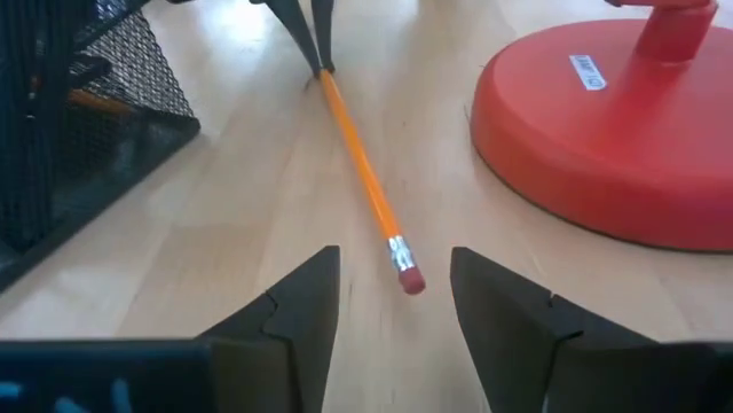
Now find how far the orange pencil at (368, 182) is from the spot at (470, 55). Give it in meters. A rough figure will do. 0.15 m
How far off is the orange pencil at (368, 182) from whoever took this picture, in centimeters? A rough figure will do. 17 cm
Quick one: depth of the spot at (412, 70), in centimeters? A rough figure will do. 25 cm
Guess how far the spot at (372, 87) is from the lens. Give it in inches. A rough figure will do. 9 in
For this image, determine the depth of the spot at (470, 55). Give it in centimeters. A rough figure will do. 25 cm
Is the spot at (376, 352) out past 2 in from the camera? yes
